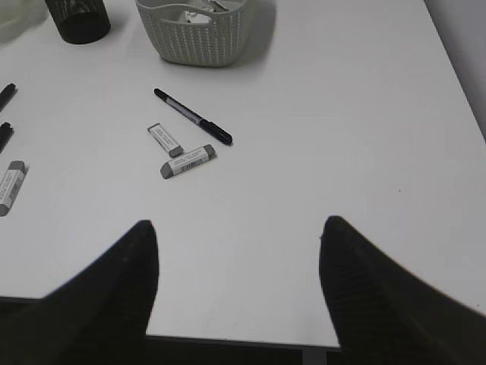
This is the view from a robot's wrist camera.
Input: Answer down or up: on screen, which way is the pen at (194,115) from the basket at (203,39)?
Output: down
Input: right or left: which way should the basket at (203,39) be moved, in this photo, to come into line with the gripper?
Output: right
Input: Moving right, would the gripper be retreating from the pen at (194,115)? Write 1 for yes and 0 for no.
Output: 1
